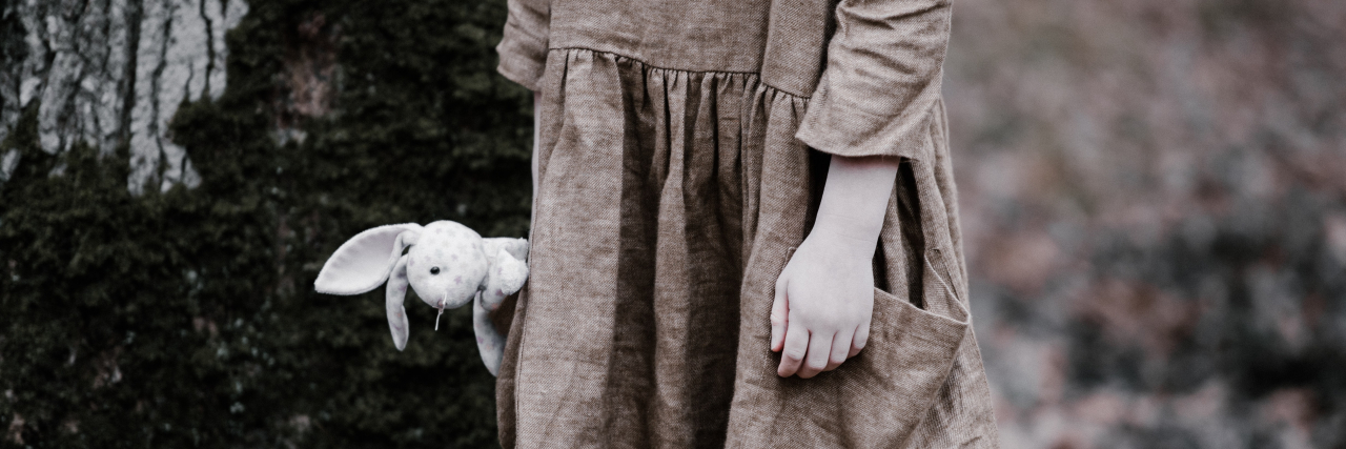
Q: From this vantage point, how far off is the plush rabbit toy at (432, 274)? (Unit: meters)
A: 0.826 meters.
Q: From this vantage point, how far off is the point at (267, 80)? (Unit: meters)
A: 1.122 meters.
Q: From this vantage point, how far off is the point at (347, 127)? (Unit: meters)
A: 1.155 meters.
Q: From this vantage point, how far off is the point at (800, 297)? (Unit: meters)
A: 0.759 meters.
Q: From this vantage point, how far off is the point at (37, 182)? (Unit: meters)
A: 1.080 meters.
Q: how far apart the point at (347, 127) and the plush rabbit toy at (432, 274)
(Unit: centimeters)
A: 41.6 centimeters.
